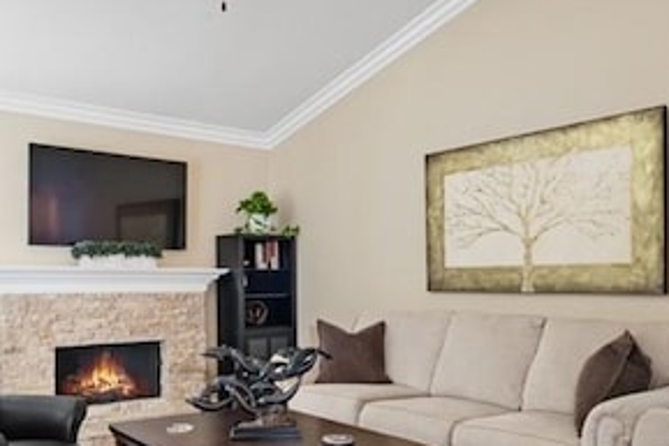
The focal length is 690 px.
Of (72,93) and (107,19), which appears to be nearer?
(107,19)

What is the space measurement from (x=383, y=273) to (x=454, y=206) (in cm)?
80

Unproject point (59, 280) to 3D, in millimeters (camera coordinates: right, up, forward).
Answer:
(-1892, -405, 4611)

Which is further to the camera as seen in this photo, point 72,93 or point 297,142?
point 297,142

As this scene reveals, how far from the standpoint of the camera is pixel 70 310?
467cm

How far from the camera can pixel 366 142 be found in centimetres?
513

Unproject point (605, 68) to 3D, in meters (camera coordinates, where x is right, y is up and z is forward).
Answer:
(1.39, 0.78, 3.78)

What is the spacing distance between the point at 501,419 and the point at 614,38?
2.04m

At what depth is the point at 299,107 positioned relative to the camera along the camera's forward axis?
18.4 ft

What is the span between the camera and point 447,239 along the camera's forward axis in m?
4.44

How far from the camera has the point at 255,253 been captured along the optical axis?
5.57 m

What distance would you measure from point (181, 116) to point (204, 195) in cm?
65

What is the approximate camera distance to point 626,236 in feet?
11.8

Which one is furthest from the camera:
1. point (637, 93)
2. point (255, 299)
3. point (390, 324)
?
point (255, 299)

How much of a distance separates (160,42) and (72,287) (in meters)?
1.75

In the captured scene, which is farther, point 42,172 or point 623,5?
point 42,172

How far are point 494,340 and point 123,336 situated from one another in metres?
2.66

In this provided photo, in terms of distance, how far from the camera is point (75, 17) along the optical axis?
13.2 feet

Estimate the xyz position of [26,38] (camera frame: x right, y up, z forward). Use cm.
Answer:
(-182, 107, 413)

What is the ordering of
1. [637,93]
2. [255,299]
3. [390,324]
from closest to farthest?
[637,93]
[390,324]
[255,299]

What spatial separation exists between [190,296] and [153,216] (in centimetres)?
68

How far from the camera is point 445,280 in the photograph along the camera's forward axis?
442 centimetres

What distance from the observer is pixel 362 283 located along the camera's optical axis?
16.7 feet
